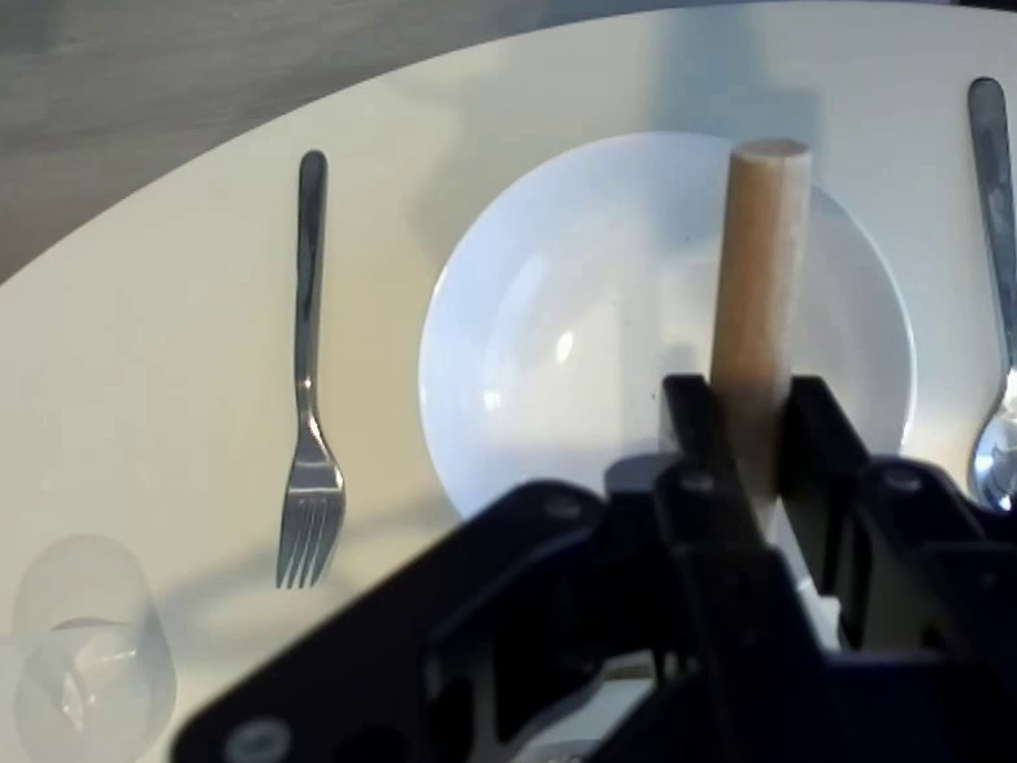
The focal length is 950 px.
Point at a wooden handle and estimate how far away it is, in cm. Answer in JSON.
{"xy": [765, 215], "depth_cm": 14.7}
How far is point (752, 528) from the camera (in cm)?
11.7
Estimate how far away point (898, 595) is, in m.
0.109
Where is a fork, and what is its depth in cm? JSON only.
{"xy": [316, 501], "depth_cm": 41.2}
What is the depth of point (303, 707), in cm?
8.7
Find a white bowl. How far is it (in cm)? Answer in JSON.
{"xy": [576, 290], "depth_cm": 38.3}
